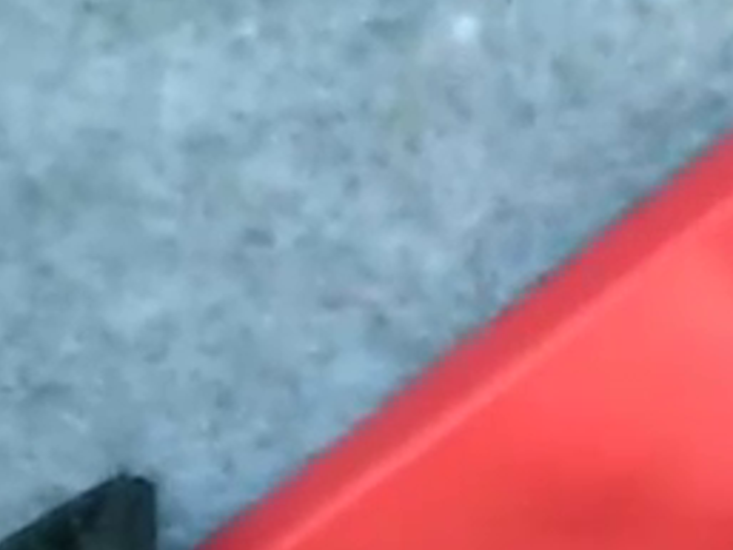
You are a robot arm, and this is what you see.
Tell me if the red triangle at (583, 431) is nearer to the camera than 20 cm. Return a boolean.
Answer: true
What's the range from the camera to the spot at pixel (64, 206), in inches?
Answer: 4.0 in
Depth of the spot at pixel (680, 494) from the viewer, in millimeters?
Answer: 111 mm
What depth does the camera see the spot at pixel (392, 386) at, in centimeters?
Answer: 11.1 cm
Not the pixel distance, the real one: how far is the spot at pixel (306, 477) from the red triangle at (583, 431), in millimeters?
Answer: 24 mm
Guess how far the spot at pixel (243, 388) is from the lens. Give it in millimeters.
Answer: 110 mm
